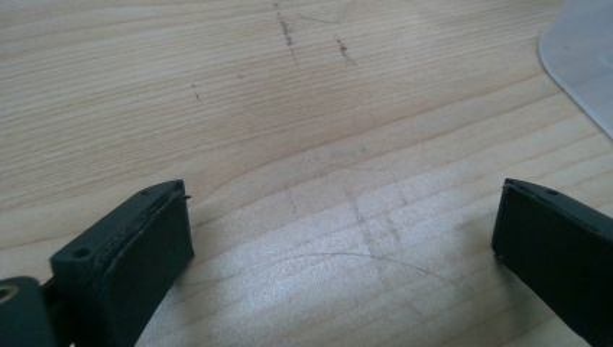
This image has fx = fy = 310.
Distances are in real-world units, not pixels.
The vector from the spot at pixel (193, 31) to the spot at pixel (344, 333) has a length of 13.2 centimetres.
Of the spot at pixel (193, 31) and the spot at pixel (418, 256), the one sitting further away is the spot at pixel (193, 31).
The direct distance between the spot at pixel (375, 139) and the spot at pixel (418, 256) works out to 4.2 centimetres.
For the spot at pixel (375, 139) versus the spot at pixel (538, 31), closer to the camera is the spot at pixel (375, 139).
The estimated depth of the spot at pixel (344, 333) from the camera is 8.3 centimetres.
distance from the spot at pixel (298, 271) to the spot at pixel (327, 318) is roughly 1.5 centimetres
